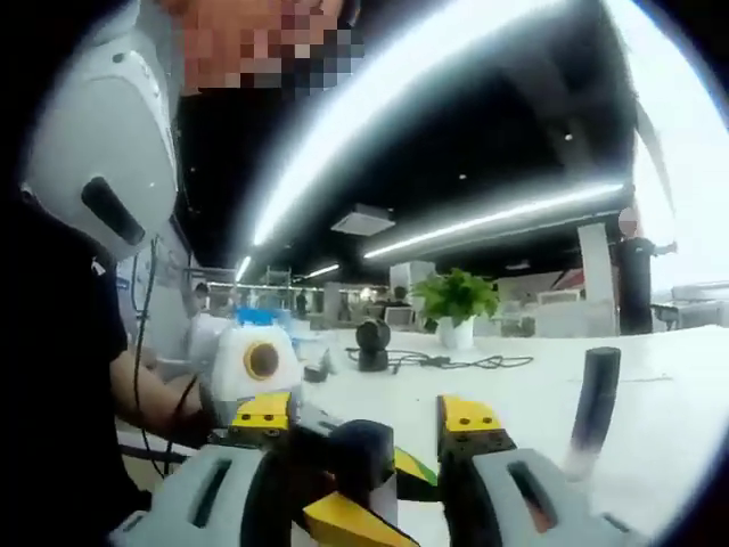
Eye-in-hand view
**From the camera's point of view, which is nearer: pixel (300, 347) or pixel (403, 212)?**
pixel (300, 347)

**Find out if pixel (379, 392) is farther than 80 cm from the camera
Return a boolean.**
false

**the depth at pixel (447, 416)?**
7 cm

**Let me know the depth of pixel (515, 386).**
39 cm

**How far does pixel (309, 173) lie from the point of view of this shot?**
253 cm

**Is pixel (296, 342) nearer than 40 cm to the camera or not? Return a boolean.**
false

